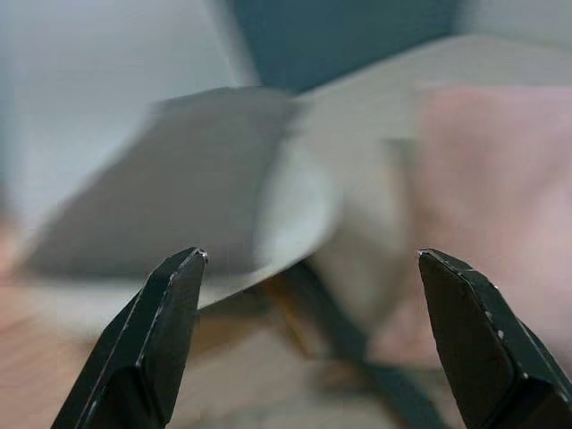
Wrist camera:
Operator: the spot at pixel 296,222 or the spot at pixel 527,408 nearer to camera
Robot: the spot at pixel 527,408
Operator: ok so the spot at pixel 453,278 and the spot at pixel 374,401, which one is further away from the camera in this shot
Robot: the spot at pixel 374,401
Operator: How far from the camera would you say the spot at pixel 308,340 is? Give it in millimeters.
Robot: 866 mm
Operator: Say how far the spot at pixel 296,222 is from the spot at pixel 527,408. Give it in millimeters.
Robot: 465 mm
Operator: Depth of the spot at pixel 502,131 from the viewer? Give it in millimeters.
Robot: 400 mm
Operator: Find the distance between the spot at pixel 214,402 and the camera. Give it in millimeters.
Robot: 800 mm
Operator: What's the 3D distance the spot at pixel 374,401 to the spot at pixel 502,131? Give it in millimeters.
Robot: 620 mm
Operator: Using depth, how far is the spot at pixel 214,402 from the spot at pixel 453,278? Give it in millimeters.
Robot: 825 mm
